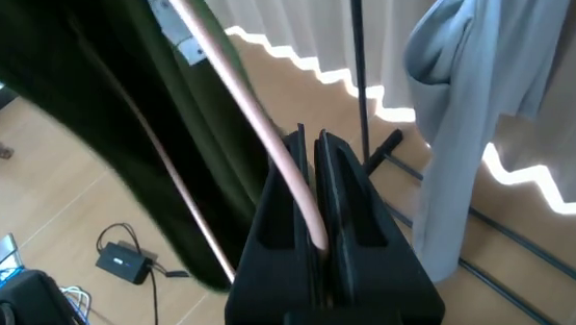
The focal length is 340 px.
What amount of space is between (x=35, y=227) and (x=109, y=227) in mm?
423

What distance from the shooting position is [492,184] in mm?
1037

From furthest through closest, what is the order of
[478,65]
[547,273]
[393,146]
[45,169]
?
1. [45,169]
2. [393,146]
3. [547,273]
4. [478,65]

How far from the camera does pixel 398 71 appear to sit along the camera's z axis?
1.089 meters

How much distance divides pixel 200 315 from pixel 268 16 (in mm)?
1109

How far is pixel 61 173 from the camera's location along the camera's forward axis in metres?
1.637

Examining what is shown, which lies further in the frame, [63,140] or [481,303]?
[63,140]

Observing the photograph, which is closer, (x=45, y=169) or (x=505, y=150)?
(x=505, y=150)

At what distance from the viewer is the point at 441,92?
0.397 meters

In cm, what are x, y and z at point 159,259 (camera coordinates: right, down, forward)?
(-47.8, 36.3, 127.0)

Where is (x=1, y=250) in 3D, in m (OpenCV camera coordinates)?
(-1.293, 0.396, 1.526)

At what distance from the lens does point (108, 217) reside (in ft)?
4.695

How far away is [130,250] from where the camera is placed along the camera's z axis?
4.196 feet

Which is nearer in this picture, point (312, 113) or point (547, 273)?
point (547, 273)

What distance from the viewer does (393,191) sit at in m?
1.133

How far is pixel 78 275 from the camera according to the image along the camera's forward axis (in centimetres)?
134.5

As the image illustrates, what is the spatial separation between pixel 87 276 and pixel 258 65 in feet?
3.759

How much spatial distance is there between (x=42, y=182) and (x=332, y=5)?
1.581 meters

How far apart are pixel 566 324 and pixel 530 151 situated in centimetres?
45.8

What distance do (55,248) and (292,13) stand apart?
4.497 feet

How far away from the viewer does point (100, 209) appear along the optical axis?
1463 mm

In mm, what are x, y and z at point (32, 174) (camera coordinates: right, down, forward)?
(-1285, 61, 1699)

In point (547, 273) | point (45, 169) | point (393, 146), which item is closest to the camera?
point (547, 273)
